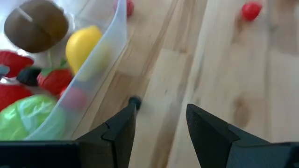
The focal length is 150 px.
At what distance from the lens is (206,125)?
78 mm

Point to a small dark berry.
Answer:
(135, 100)

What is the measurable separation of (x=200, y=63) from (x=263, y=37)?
9.9 cm

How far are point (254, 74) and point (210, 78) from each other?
5.4 cm

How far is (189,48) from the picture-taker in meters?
0.199

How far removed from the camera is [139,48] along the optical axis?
19.9 centimetres

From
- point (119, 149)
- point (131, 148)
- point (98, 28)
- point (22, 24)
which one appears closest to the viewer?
point (119, 149)

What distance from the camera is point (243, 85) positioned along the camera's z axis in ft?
0.577

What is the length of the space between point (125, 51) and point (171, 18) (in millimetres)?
87

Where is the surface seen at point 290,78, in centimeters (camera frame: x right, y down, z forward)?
(16.6, -0.8, 17.8)

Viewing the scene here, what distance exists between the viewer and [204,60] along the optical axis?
191 millimetres

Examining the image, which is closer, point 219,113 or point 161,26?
point 219,113

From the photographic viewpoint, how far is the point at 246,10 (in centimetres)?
20.6

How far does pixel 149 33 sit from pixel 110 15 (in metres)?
0.066

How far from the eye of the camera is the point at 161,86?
0.583 feet

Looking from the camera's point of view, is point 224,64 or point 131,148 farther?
point 224,64

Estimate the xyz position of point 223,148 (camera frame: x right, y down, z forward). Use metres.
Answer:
(0.032, 0.027, 0.065)

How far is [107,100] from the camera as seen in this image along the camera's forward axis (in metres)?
0.171
